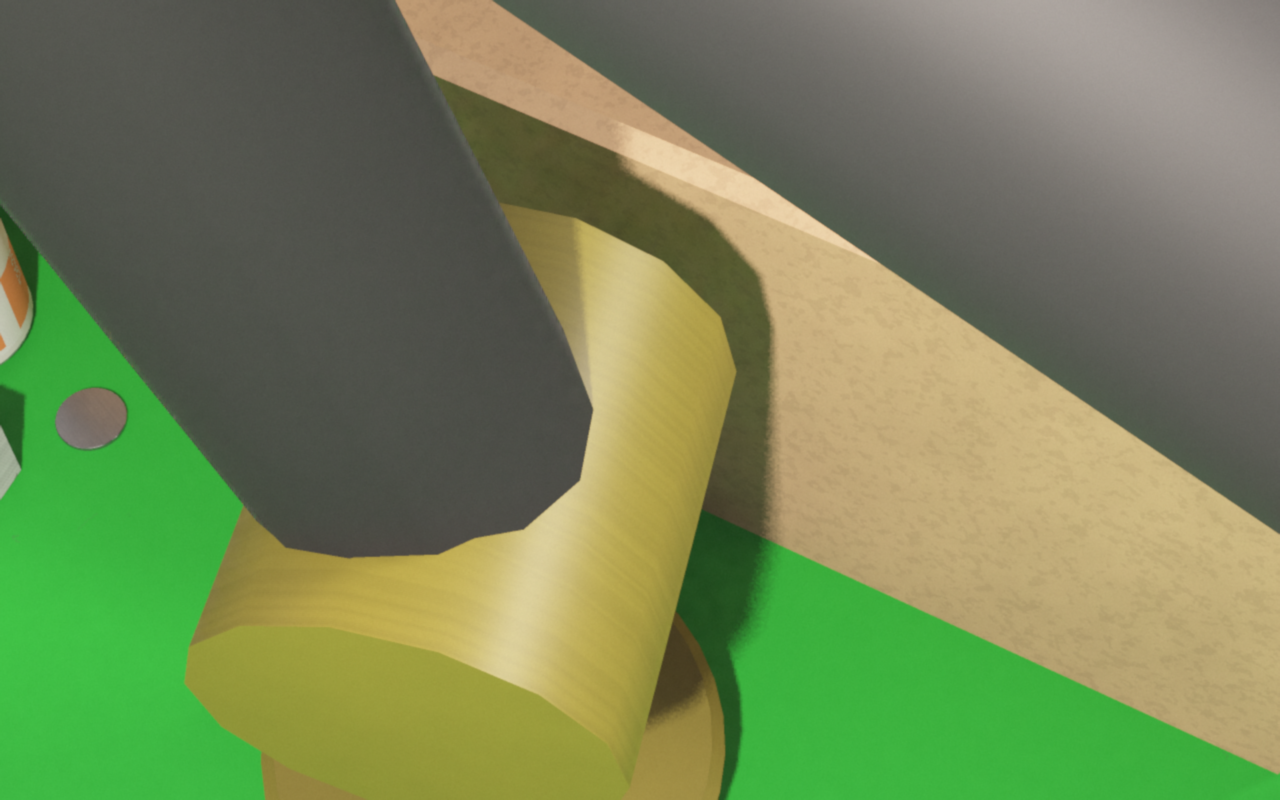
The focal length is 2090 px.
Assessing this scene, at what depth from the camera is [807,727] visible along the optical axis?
0.652 meters

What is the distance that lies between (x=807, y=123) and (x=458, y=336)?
20.4 cm

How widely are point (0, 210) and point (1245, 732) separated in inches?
18.09

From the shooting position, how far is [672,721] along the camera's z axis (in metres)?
0.614

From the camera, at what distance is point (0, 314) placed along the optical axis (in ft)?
2.271

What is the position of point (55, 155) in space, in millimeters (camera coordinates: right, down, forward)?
(-93, -39, 334)

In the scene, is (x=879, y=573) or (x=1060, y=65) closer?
(x=1060, y=65)

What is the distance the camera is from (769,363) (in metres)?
0.599

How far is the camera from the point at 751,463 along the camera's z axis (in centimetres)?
65.1

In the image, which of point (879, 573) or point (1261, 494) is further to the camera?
point (879, 573)

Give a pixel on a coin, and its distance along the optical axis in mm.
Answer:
(91, 419), 701 mm

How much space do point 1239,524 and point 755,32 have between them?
1.271 feet

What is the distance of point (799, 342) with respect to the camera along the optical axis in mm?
583

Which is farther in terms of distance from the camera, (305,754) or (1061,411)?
(1061,411)

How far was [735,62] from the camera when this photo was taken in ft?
0.666

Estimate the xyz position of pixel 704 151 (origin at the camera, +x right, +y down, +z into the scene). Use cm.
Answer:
(2.4, -9.1, 76.4)

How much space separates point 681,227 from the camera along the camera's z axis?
0.566m

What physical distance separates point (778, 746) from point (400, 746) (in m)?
0.200
